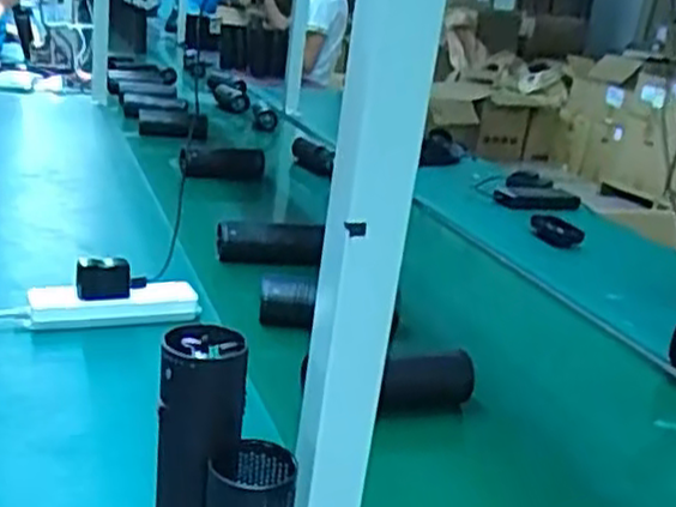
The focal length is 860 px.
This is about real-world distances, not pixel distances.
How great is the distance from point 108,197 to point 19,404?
0.637m

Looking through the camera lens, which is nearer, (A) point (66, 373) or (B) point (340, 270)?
(B) point (340, 270)

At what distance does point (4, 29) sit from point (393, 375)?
229.0 centimetres

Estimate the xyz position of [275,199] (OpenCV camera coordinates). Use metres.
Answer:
(-0.125, -0.105, 1.705)

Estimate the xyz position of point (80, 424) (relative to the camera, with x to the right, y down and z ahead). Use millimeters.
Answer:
(-220, 146, 710)

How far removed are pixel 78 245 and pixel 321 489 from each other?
0.740 metres

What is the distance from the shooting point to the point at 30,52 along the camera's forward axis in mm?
2615

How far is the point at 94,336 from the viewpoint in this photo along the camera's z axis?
89.0 centimetres

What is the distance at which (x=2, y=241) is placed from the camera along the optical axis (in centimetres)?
114.8

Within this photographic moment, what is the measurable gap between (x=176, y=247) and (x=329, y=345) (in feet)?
2.044

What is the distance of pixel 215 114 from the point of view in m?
2.426

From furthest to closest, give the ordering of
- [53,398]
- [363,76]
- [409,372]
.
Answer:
[409,372], [53,398], [363,76]

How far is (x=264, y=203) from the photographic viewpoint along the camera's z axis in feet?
5.571

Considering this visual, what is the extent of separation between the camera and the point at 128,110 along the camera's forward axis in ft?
7.298

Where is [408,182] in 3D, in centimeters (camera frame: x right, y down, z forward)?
(3.7, -3.8, 48.4)

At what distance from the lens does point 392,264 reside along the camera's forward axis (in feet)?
1.666

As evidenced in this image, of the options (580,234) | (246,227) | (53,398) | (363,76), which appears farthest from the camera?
(580,234)

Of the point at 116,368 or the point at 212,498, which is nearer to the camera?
the point at 212,498

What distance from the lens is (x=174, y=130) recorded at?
1997 mm

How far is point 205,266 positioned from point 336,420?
688mm

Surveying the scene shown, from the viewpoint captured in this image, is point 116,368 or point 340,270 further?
point 116,368

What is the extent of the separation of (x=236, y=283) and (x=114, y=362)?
400mm

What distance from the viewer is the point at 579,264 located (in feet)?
4.478
